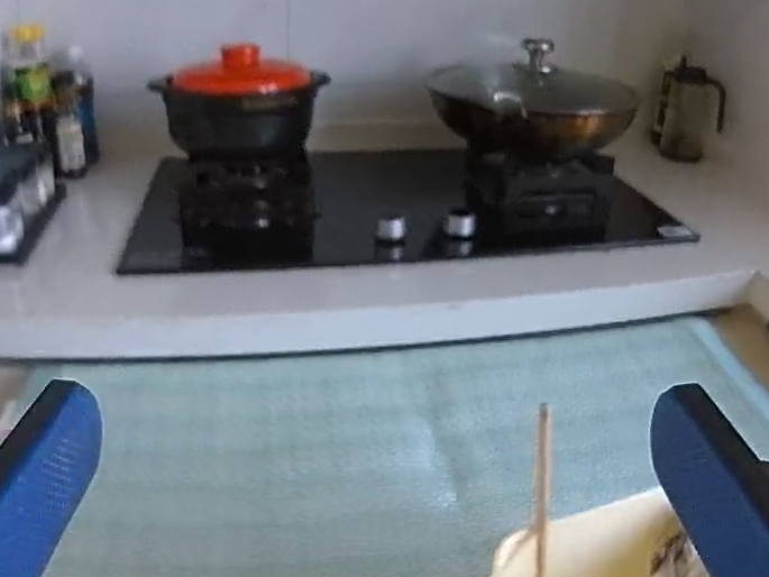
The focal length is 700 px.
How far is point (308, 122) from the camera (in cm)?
96.3
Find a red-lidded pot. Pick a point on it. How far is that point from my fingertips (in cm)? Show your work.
Where the fingertips would meet: at (369, 375), depth ~ 13.1 cm
Red-lidded pot: at (237, 107), depth ~ 86.4 cm
Ahead = object depth - fingertip depth = 86.4 - 13.1 = 73.3 cm
Right of the fingertips ~ -16.9 cm
Down from the fingertips ~ -14.6 cm
Total distance = sqrt(ahead**2 + right**2 + down**2) = sqrt(73.3**2 + (-16.9)**2 + (-14.6)**2) = 76.6 cm
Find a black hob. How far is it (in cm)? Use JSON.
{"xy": [330, 208], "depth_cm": 95.8}
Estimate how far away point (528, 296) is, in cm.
74.2
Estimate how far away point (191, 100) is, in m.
0.87
